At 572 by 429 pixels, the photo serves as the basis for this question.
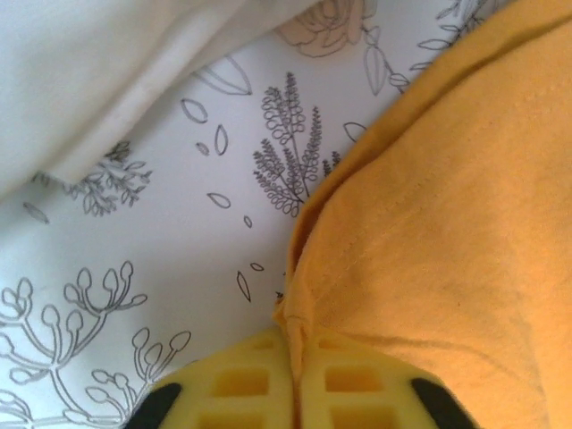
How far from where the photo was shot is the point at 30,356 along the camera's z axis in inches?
3.10

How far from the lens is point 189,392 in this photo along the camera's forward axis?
0.062 meters

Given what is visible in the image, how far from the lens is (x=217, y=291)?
3.53 inches

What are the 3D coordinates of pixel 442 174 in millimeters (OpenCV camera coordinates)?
(45, -12, 102)

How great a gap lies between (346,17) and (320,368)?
3.23 inches

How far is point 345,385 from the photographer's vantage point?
0.072 m

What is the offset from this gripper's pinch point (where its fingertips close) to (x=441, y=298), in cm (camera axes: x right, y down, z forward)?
(4.7, -0.8, 1.7)

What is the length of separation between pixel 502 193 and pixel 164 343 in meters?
0.109

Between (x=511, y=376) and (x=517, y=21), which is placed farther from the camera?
(x=511, y=376)

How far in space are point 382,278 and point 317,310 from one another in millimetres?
22

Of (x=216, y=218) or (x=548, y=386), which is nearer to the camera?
(x=216, y=218)

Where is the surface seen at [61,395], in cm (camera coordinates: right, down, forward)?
(-5.5, 4.3, 8.3)

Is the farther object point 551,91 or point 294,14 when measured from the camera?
point 551,91

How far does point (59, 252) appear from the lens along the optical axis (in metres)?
0.076

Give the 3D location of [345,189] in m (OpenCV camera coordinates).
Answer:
(0.015, -0.007, 0.094)

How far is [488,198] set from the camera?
0.356ft

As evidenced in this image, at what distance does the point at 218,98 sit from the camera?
0.080 m

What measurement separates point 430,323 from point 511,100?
73mm

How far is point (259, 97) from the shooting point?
8.3cm

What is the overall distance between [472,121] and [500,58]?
1.9 cm

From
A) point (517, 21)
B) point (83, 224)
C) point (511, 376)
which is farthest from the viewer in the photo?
point (511, 376)

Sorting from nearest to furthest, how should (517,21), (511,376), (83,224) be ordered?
1. (83,224)
2. (517,21)
3. (511,376)

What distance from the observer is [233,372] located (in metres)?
0.071

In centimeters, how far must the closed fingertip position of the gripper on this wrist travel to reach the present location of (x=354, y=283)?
2.4

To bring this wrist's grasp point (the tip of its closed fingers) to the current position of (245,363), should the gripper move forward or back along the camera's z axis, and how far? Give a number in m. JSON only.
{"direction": "back", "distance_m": 0.022}

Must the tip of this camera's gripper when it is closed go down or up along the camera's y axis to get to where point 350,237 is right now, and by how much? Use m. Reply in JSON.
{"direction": "up", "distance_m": 0.028}

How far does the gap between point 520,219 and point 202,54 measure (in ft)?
0.359
